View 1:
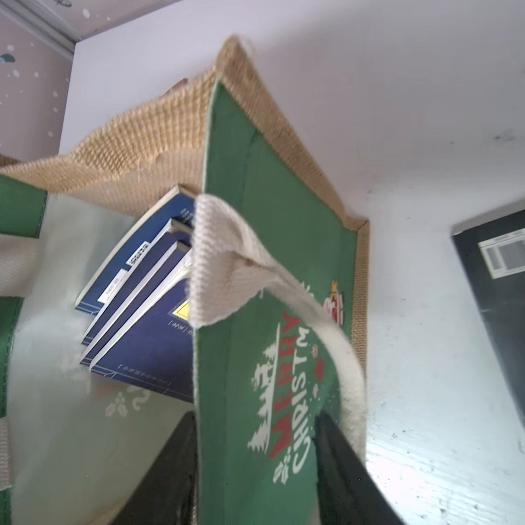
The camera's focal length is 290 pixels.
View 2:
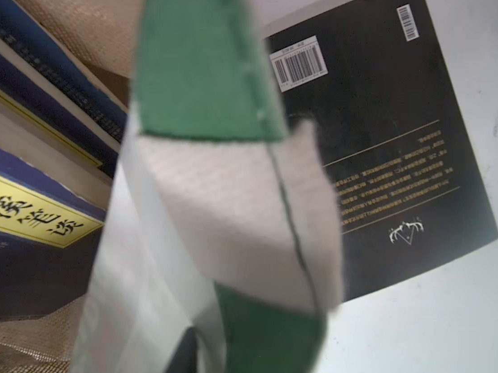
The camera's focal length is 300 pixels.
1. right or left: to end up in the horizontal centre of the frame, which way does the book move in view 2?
Left
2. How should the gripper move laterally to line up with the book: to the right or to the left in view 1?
Left
